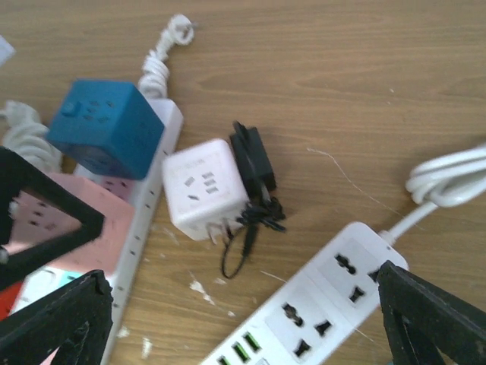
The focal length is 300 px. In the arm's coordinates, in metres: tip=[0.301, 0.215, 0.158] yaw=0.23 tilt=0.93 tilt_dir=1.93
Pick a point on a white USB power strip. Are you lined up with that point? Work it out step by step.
White USB power strip: at (314, 312)
Where the gripper would land if lowered straight down: (277, 309)
Offset right in the image ≈ 0.024 m
Offset up in the image ≈ -0.003 m
Image right, in the arm's axes = (cos(yaw), sin(yaw)) = (cos(0.23), sin(0.23)) = (0.974, 0.228)
Image up, in the arm's axes = (-sin(yaw), cos(yaw)) = (-0.228, 0.974)
Move = offset right · image right + offset up · image up = 0.024 · (0.974, 0.228) + (-0.003) · (-0.228, 0.974) = (0.024, 0.003) m
Target = tip + move = (0.301, 0.215) + (0.024, 0.003) = (0.325, 0.218) m
Length of the move = √(0.024² + 0.003²) = 0.024 m
Lined up (within 0.02 m)? 0.024 ≥ 0.02, so no
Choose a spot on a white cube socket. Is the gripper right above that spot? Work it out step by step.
White cube socket: at (206, 197)
Where the gripper would land if lowered straight down: (277, 309)
Offset right in the image ≈ -0.044 m
Offset up in the image ≈ 0.073 m
Image right, in the arm's axes = (cos(yaw), sin(yaw)) = (cos(0.23), sin(0.23)) = (0.974, 0.228)
Image up, in the arm's axes = (-sin(yaw), cos(yaw)) = (-0.228, 0.974)
Move = offset right · image right + offset up · image up = -0.044 · (0.974, 0.228) + 0.073 · (-0.228, 0.974) = (-0.059, 0.061) m
Target = tip + move = (0.301, 0.215) + (-0.059, 0.061) = (0.242, 0.276) m
Length of the move = √((-0.059)² + 0.061²) = 0.085 m
Lined up (within 0.02 m)? 0.085 ≥ 0.02, so no
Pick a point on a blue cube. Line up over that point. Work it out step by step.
Blue cube: at (105, 125)
Where the gripper would land if lowered straight down: (277, 309)
Offset right in the image ≈ -0.111 m
Offset up in the image ≈ 0.121 m
Image right, in the arm's axes = (cos(yaw), sin(yaw)) = (cos(0.23), sin(0.23)) = (0.974, 0.228)
Image up, in the arm's axes = (-sin(yaw), cos(yaw)) = (-0.228, 0.974)
Move = offset right · image right + offset up · image up = -0.111 · (0.974, 0.228) + 0.121 · (-0.228, 0.974) = (-0.136, 0.093) m
Target = tip + move = (0.301, 0.215) + (-0.136, 0.093) = (0.165, 0.308) m
Length of the move = √((-0.136)² + 0.093²) = 0.165 m
Already lined up (within 0.02 m)? 0.165 ≥ 0.02, so no
